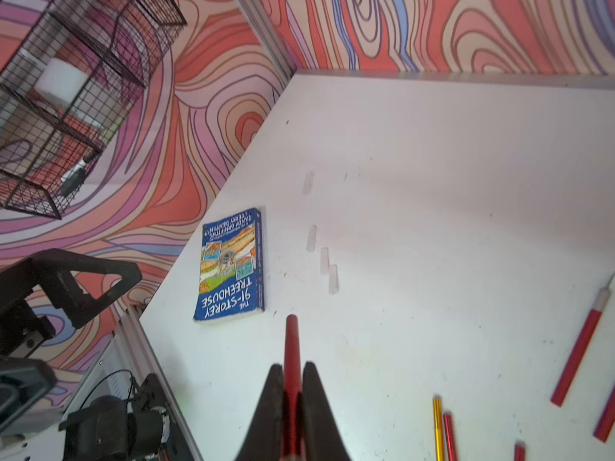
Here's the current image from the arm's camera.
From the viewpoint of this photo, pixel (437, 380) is 30.7 cm away.
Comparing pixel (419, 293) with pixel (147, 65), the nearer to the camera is pixel (419, 293).
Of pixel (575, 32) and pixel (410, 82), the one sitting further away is pixel (410, 82).
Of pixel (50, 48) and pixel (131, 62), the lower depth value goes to pixel (50, 48).
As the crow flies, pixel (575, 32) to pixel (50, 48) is 75.2 cm.
